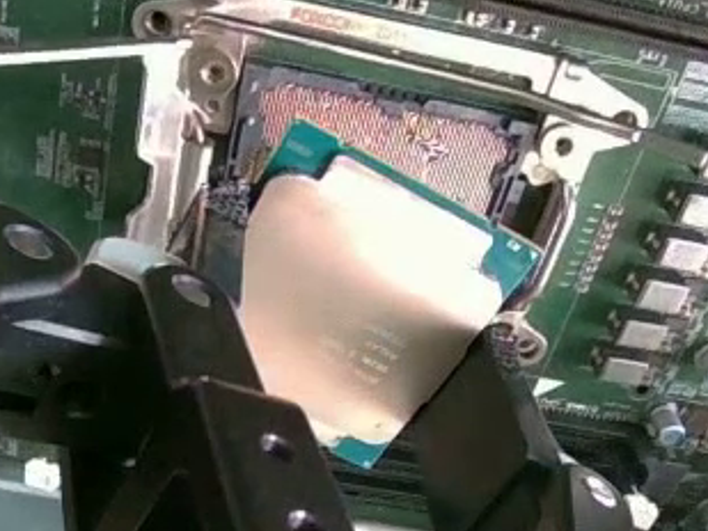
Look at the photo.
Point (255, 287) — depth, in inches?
Estimated at 5.7 inches.
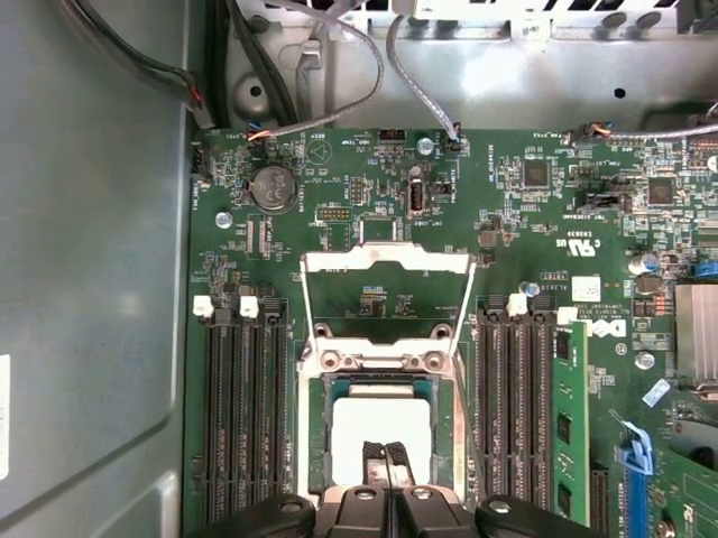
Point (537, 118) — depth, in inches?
Estimated at 8.8 inches.
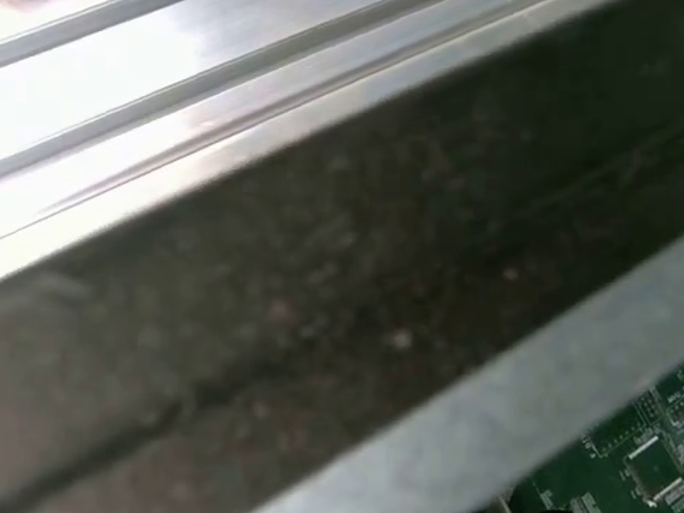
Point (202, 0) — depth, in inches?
Estimated at 8.4 inches.
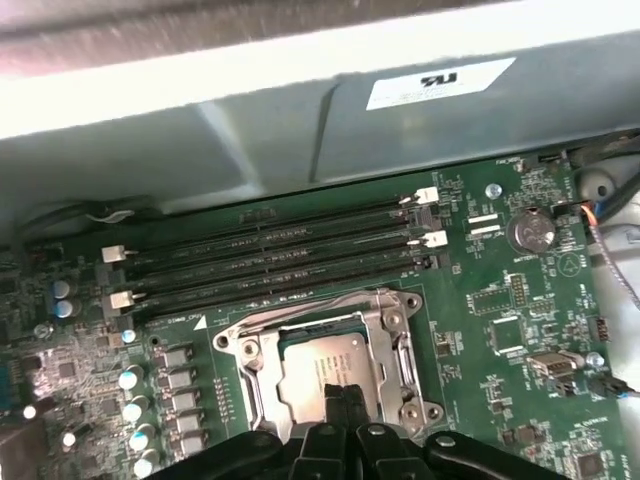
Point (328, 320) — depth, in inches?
Estimated at 7.3 inches.
